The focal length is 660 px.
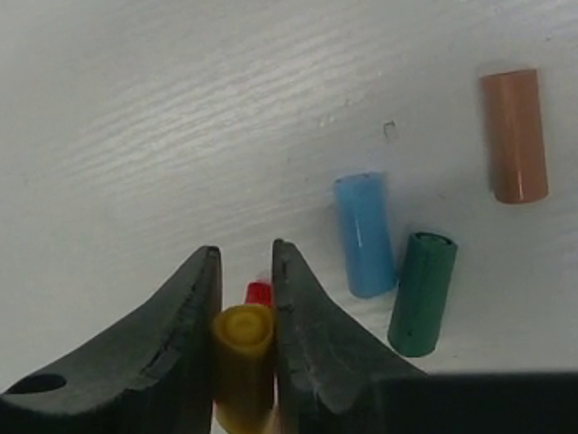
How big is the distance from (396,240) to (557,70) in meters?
0.057

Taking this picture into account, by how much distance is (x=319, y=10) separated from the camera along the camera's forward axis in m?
0.166

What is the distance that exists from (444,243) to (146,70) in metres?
0.095

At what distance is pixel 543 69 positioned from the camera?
0.500ft

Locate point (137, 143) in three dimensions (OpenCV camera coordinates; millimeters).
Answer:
(-45, -22, 191)

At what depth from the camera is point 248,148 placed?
0.181 m

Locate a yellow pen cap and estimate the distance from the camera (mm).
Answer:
(243, 358), 119 mm

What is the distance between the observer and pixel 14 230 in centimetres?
21.4

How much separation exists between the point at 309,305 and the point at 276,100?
0.272 feet

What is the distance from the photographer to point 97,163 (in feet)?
0.647

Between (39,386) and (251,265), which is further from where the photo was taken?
(251,265)

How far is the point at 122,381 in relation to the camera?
7.6cm

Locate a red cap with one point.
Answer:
(259, 293)

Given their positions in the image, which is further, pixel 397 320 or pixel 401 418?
pixel 397 320

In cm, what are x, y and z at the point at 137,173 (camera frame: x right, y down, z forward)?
(-4.5, -1.3, 19.4)

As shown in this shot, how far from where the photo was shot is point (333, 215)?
17.8cm

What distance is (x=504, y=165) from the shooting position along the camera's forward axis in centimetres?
15.6

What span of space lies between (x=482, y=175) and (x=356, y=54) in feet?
0.143

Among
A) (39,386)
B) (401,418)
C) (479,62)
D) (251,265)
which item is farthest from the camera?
(251,265)
